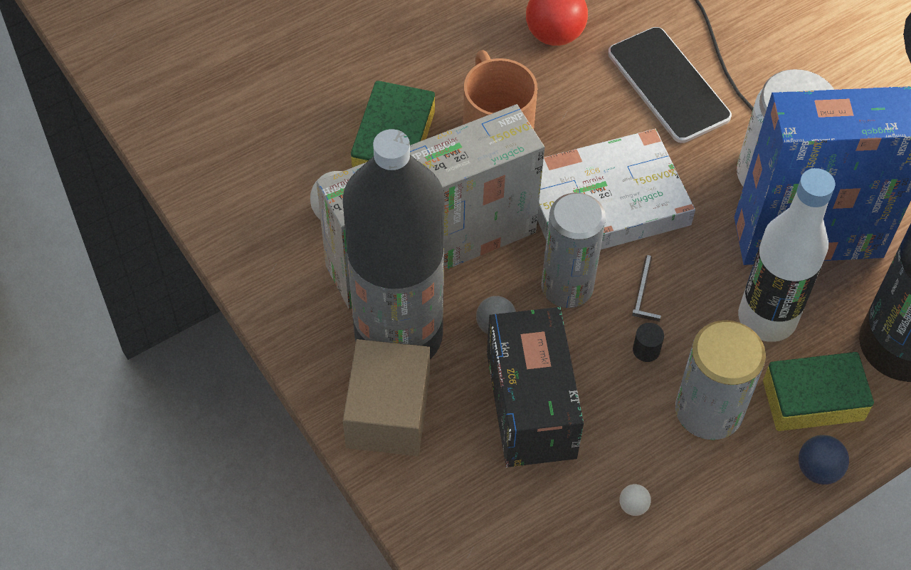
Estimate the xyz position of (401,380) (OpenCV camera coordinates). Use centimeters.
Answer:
(-5.0, 8.9, 141.3)

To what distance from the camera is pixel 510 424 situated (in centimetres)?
137.2

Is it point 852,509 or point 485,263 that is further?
point 852,509

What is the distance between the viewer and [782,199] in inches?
57.37

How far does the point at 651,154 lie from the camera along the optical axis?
1.590 meters

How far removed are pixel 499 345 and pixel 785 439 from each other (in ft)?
0.957

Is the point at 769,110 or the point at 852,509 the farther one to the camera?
the point at 852,509

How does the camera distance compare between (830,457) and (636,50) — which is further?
(636,50)

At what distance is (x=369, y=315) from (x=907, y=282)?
19.37 inches

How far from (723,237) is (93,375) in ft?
4.352

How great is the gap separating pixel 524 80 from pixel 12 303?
134.2cm

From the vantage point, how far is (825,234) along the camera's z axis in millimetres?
1386

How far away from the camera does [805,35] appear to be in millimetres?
1718

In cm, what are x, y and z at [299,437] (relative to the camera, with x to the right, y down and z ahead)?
(-25.6, 24.9, 248.6)

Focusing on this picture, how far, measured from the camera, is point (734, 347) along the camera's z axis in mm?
1365

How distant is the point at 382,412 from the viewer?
1396 mm

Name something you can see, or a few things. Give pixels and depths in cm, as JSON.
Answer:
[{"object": "ball", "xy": [635, 499], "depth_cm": 138.8}, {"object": "hex key", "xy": [642, 292], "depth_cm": 152.9}]

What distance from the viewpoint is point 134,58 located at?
1688mm
